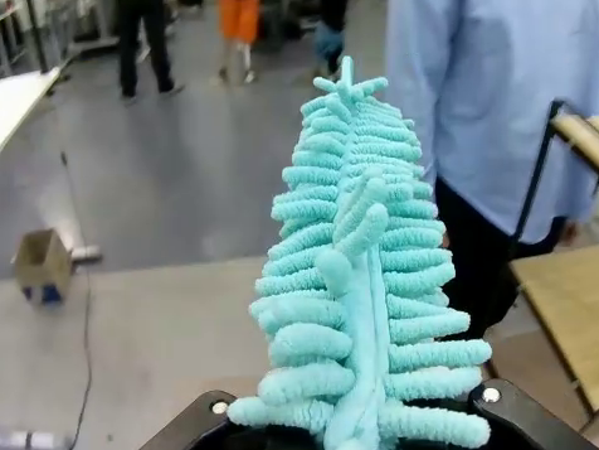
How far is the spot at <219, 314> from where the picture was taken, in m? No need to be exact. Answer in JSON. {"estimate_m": 1.7}
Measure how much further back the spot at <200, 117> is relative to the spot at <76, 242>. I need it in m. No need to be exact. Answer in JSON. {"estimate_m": 0.9}
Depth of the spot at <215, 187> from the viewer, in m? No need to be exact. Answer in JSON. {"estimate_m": 2.4}
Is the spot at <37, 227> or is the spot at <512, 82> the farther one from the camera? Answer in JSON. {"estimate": "spot at <37, 227>"}
